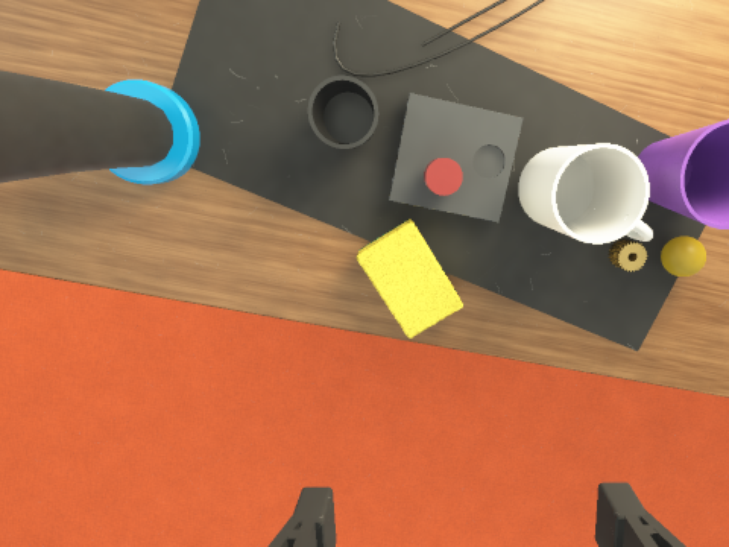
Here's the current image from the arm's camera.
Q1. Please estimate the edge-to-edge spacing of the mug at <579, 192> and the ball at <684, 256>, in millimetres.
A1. roughly 51 millimetres

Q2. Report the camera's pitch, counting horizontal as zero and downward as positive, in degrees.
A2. roughly 77 degrees

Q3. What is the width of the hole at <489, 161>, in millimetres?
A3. roughly 30 millimetres

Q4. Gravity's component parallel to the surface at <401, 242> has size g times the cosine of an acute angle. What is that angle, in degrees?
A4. roughly 89 degrees

